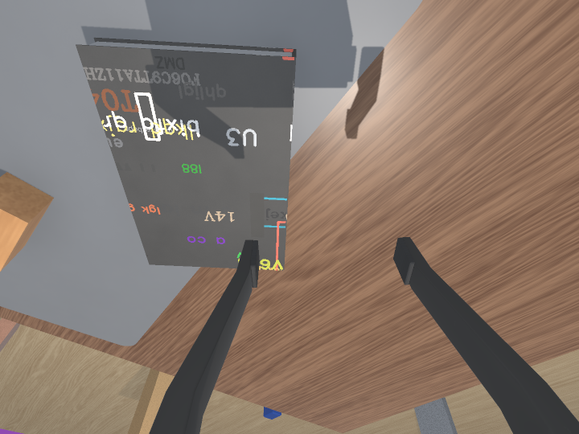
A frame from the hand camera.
The left/right displacement of the block located at [18, 214] relative to the tool tip is 236 millimeters left.
I need to move sideways to line up with the point at [423, 145], and the move is 85 millimeters right.
Along the tool axis, the block located at [18, 214] sits beyond the tool tip by 82 millimeters.
In the left-right direction, the book located at [199, 145] is displaced from the claw by 83 millimeters left.
Counting only the direction the gripper points, the book located at [199, 145] is ahead of the jaw tips by 81 millimeters.
To bring the tool in line with the point at [446, 347], nudge it right.
Measured left/right from the fingertips, the point at [516, 199] sits 180 millimeters right.
